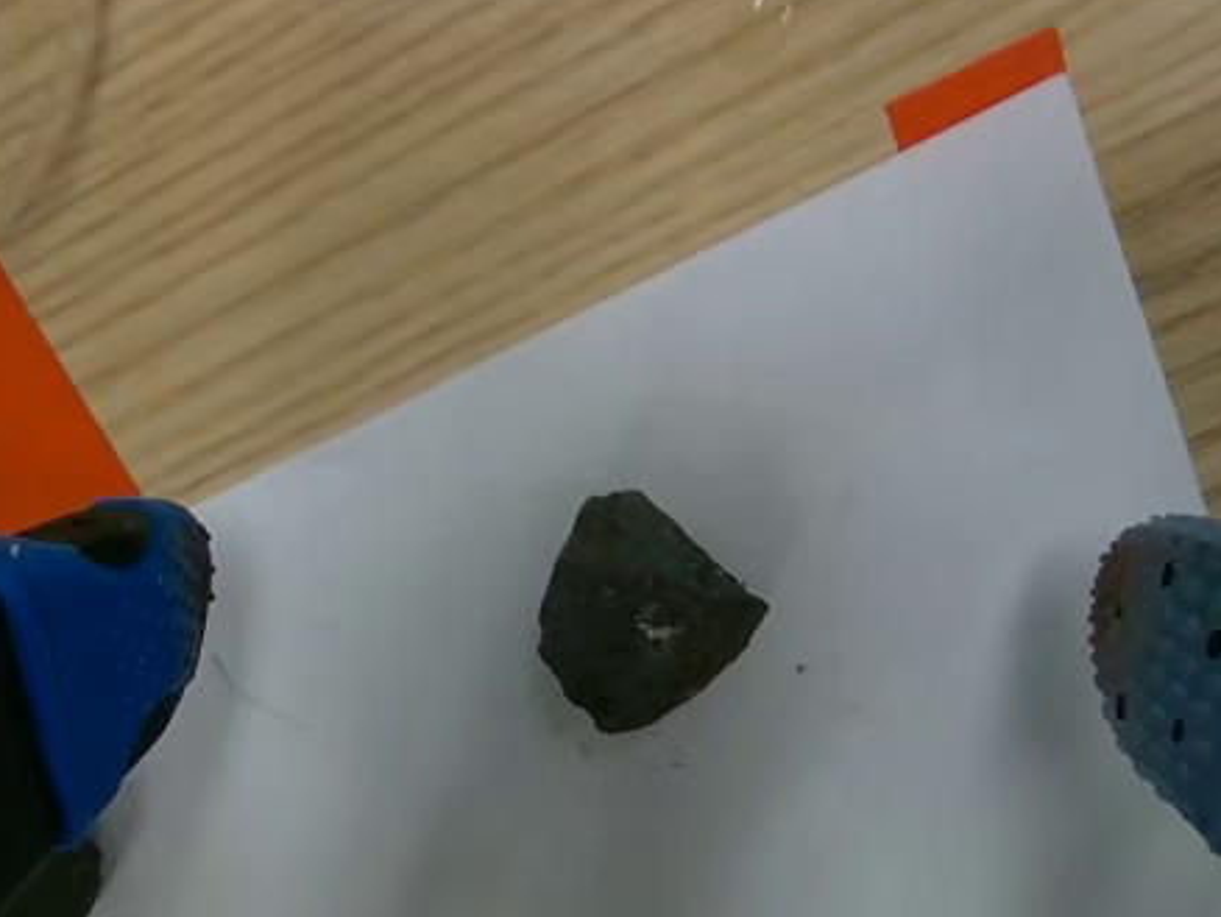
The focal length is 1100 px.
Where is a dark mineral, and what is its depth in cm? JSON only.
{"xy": [642, 609], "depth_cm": 11.7}
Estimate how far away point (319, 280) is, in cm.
12.5
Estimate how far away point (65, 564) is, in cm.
9.1
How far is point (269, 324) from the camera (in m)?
0.126
